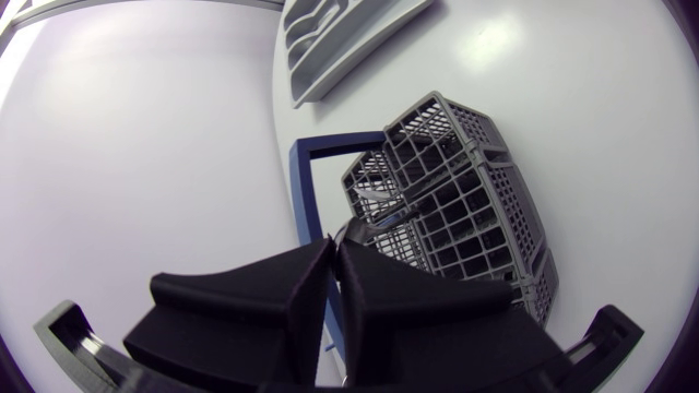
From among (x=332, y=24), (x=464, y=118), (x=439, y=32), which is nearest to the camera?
(x=464, y=118)

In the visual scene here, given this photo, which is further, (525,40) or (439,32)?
(439,32)

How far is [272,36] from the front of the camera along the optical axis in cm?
92.9

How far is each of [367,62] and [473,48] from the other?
195 millimetres

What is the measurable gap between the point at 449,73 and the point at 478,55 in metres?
0.05

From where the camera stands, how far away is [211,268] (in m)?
0.53

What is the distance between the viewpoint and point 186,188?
1.845 feet

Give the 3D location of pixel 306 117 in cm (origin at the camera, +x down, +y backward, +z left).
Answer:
(-14.6, -57.9, 7.9)

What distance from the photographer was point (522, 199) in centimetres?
17.8

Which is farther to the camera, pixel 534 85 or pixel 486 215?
pixel 534 85

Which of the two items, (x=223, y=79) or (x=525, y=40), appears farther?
(x=223, y=79)

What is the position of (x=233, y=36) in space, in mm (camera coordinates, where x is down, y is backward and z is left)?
(-575, -820, 430)

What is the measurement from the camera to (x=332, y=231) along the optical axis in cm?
52.1

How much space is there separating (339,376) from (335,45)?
2.756 ft

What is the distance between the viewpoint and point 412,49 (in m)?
0.31

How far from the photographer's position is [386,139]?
0.695ft

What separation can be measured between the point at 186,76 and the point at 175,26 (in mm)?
309

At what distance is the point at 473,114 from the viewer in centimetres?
19.8

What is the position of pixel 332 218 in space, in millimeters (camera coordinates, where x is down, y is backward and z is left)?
(86, -515, 14)

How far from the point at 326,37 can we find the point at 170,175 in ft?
1.68

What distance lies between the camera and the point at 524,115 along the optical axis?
0.20 metres

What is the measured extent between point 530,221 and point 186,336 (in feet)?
0.79

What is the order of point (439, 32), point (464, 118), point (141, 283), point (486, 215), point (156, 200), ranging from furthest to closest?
point (156, 200)
point (141, 283)
point (439, 32)
point (464, 118)
point (486, 215)
